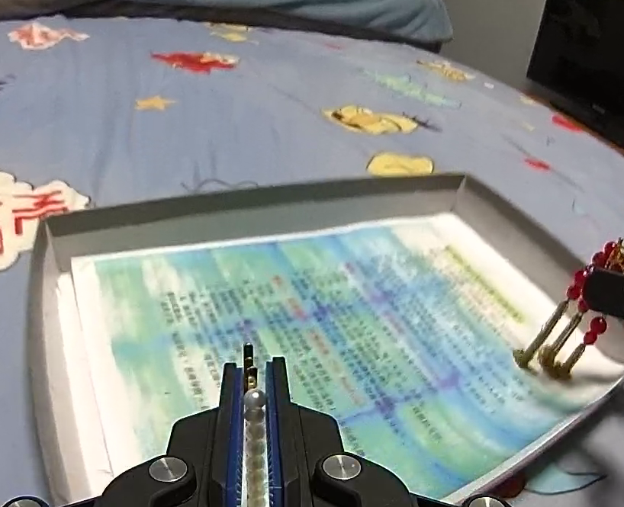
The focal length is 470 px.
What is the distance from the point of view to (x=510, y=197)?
427 millimetres

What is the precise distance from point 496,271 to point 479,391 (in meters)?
0.12

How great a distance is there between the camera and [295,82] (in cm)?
61.4

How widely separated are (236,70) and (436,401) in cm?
55.1

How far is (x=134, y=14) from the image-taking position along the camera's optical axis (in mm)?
877

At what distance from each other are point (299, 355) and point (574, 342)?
0.568 ft

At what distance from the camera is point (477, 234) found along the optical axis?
0.34 metres

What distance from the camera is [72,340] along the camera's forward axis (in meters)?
0.19

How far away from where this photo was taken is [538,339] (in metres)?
0.23

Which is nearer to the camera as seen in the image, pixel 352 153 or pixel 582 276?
pixel 582 276

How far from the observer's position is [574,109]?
1.46m

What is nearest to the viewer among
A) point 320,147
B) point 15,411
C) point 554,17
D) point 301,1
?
point 15,411

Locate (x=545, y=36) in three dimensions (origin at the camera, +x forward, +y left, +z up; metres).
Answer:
(1.488, -0.902, 0.810)

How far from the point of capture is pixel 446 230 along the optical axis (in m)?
0.34

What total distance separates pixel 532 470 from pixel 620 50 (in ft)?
5.29

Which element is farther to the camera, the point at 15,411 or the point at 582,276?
the point at 582,276

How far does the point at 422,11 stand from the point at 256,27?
47.8 cm

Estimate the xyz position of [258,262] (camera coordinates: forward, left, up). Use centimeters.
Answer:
(26.1, 2.9, -0.5)

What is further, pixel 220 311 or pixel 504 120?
pixel 504 120

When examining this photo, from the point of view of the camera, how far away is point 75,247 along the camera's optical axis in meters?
0.22

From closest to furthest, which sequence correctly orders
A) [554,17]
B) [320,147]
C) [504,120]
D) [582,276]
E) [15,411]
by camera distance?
[15,411] < [582,276] < [320,147] < [504,120] < [554,17]

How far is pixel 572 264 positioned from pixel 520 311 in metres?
0.05

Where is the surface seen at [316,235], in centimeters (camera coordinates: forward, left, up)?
(29.3, -0.3, 1.1)
